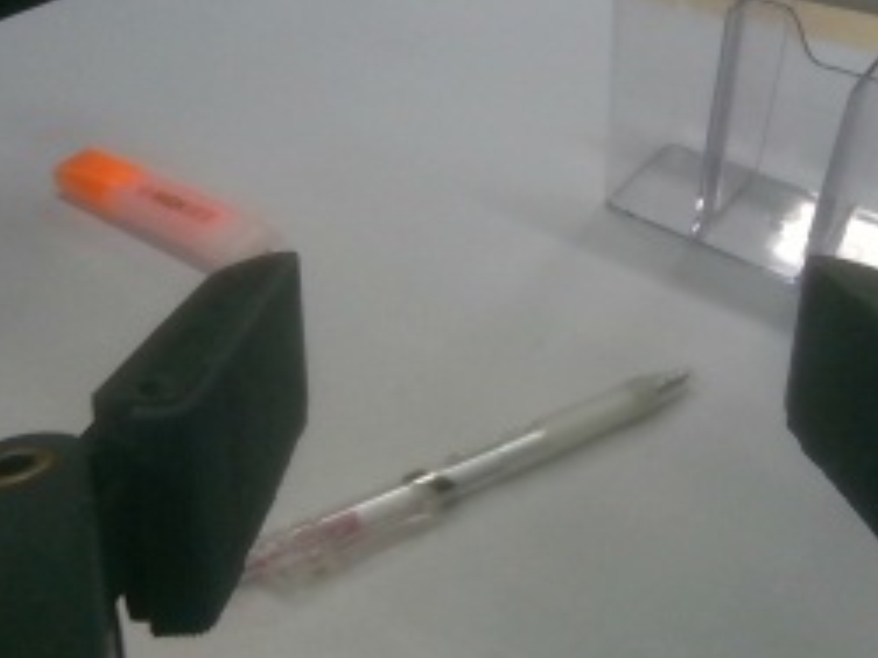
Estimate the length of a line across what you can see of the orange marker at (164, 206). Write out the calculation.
True size ≈ 2.6 cm
Edges: (147, 241), (176, 184)
Size in pixels = √((176 − 147)² + (241 − 184)²) = 64 px
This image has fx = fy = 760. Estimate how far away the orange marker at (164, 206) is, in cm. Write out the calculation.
Depth = focal length × true size / size in pixels = 760 × 2.6 / 64 = 30.9 cm
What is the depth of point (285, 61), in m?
0.44
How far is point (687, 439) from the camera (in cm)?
23.1
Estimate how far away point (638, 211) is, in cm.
30.5
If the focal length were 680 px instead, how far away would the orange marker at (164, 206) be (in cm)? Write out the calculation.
Depth = focal length × true size / size in pixels = 680 × 2.6 / 64 = 27.6 cm
